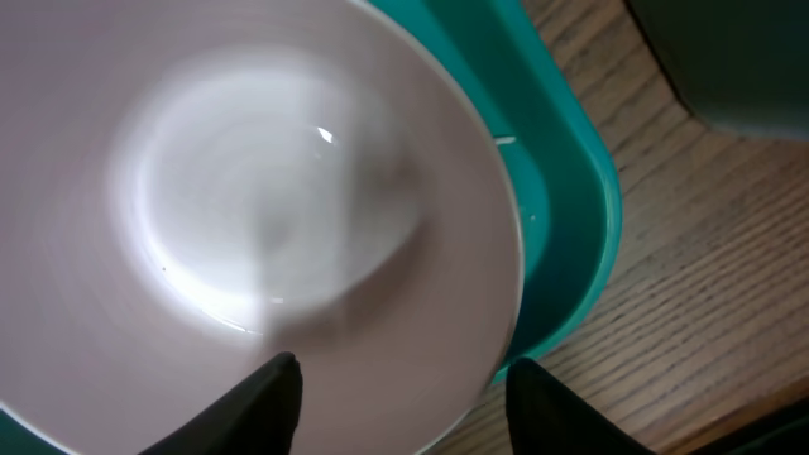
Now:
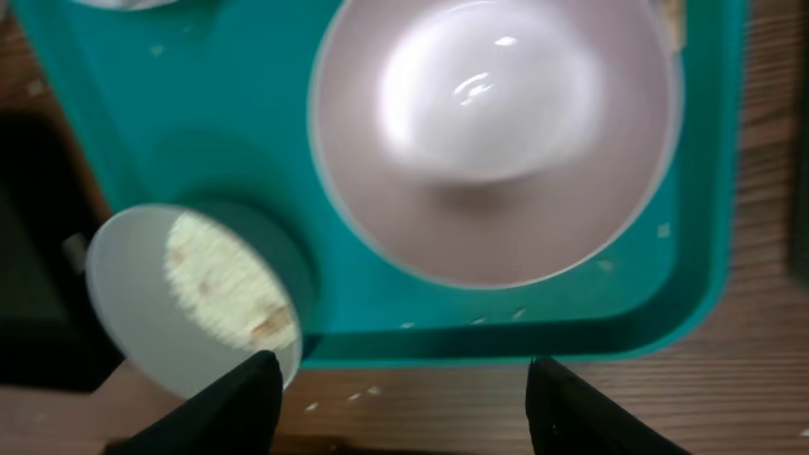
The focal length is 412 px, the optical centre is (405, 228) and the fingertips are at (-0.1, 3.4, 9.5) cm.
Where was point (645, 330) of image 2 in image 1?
[563, 301]
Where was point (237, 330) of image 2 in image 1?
out of view
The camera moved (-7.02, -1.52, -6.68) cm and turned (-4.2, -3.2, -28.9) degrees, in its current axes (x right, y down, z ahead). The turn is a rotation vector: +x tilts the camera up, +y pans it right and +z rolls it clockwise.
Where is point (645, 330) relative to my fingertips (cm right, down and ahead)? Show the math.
In image 1: (563, 301)
Lens distortion: small
Without the rotation = (563, 301) rotated by (4.2, 3.2, 28.9) degrees = (538, 345)
Disparity in x = 538 - 645 = -107 px
Pixels from centre = 538 - 405 = 133 px
Depth = (focal length × move right - pixels from centre × move ahead) / disparity = (412 × (-7.02) - 133 × (-6.68)) / (-107) = (-2892.24 - (-888.44)) / (-107) = -2003.8 / (-107) = 18.7 cm
Right of the camera = (x - centre x) × depth / focal length = (645 - 405) × 18.7 / 412 = 10.9 cm
Down from the camera = (y - centre y) × depth / focal length = (330 - 228) × 18.7 / 412 = 4.6 cm
From the fingertips = (right, down, depth) - fingertips = (10.9, 4.6, 18.7) - (-0.1, 3.4, 9.5) = (11.0, 1.2, 9.2) cm
Would closing now pinch that exact spot? no
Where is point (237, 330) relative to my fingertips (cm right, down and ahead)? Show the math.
In image 1: out of view, so can't triangulate
Depth by eye ≈ 24.8 cm
Right of the camera = (x - centre x) × depth / focal length = (237 - 405) × 24.8 / 412 = -10.1 cm
Down from the camera = (y - centre y) × depth / focal length = (330 - 228) × 24.8 / 412 = 6.1 cm
From the fingertips = (right, down, depth) - fingertips = (-10.1, 6.1, 24.8) - (-0.1, 3.4, 9.5) = (-10.0, 2.7, 15.3) cm
Would closing now pinch that exact spot? no
